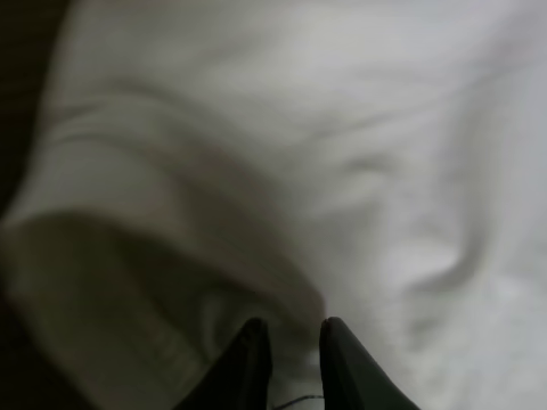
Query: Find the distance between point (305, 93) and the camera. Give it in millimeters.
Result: 110 mm or so.
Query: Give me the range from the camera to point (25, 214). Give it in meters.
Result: Point (25, 214) sits about 0.092 m away.
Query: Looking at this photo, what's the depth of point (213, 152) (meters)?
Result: The camera is 0.103 m from point (213, 152).
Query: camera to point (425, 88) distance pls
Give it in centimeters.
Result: The camera is 11.9 cm from point (425, 88).
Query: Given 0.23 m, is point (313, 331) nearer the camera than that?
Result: yes
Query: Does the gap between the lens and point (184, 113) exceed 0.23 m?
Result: no
